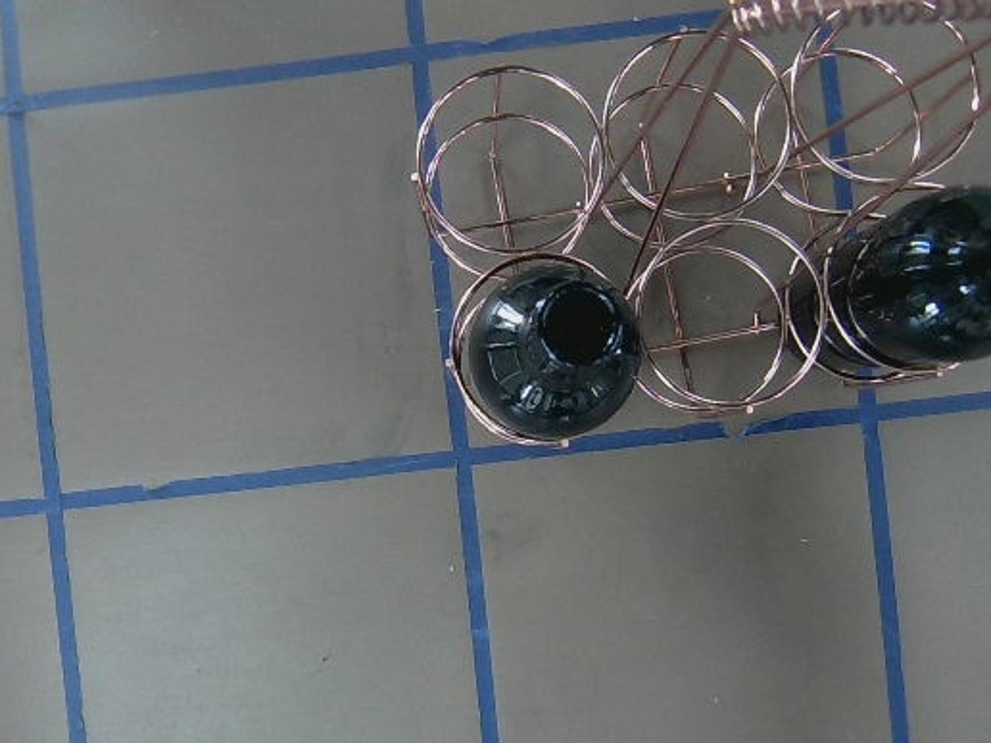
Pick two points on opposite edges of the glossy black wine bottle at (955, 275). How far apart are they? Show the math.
Real size ≈ 6.9 cm
Edges: (945, 190), (966, 360)
Size in pixels = √((966 − 945)² + (360 − 190)²) = 171 px
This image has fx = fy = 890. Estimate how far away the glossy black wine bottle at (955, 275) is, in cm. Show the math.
Distance from the camera = focal length × real size ÷ size in pixels = 890 × 6.9 ÷ 171 = 35.9 cm
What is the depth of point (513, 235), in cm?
52.0
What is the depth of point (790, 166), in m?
0.516
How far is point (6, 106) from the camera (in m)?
0.526
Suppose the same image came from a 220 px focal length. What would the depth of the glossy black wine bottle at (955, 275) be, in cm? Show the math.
Distance from the camera = focal length × real size ÷ size in pixels = 220 × 6.9 ÷ 171 = 8.9 cm
